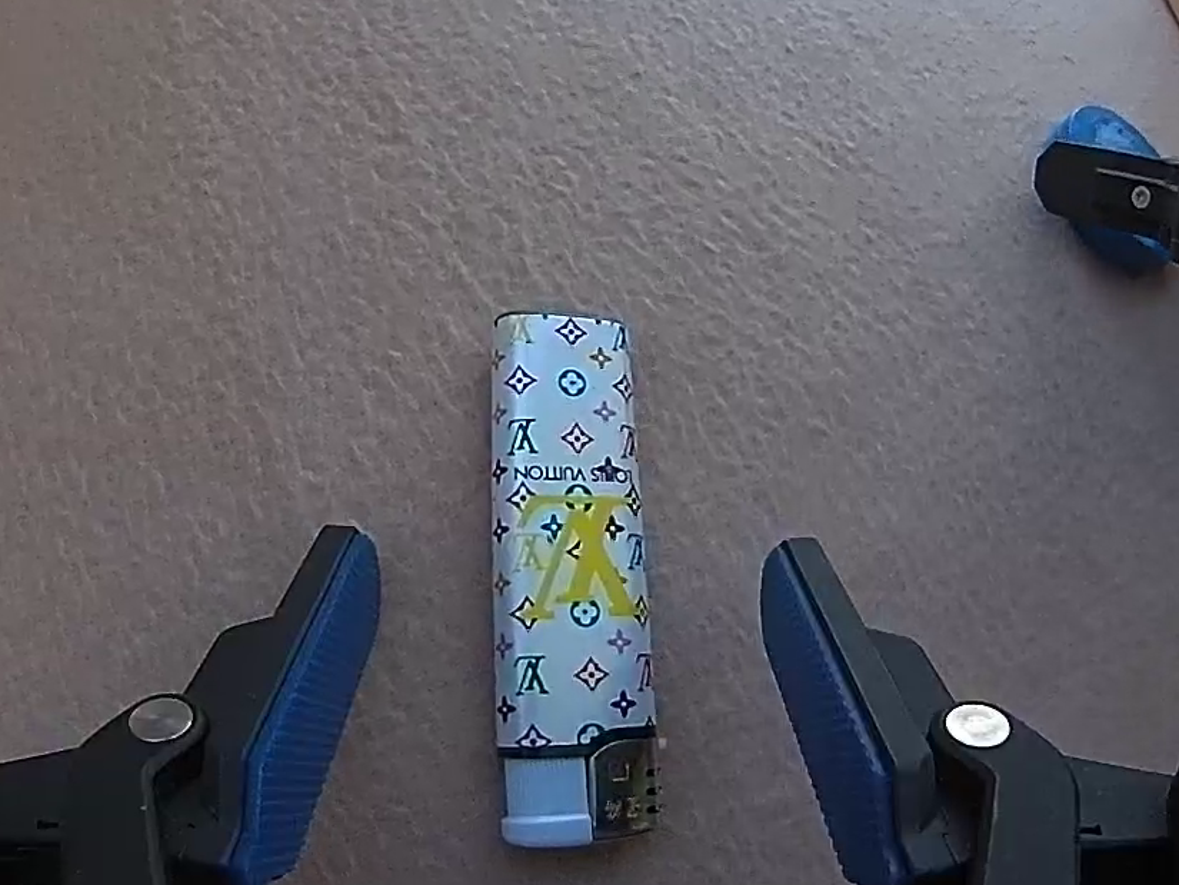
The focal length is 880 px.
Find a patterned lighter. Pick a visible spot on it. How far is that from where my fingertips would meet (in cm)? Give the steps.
Where the fingertips would meet: pixel (569, 545), depth ≈ 13.1 cm
Patterned lighter: pixel (578, 739), depth ≈ 11.1 cm
Ahead = object depth - fingertip depth = 11.1 - 13.1 = -2.0 cm
Right of the fingertips ≈ 0.1 cm
Down from the fingertips ≈ 2.3 cm
Total distance = √(ahead² + right² + down²) = √((-2.0)² + 0.1² + 2.3²) = 3.0 cm
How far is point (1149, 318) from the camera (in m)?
0.20
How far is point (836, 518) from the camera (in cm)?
15.0
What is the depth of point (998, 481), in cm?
16.3
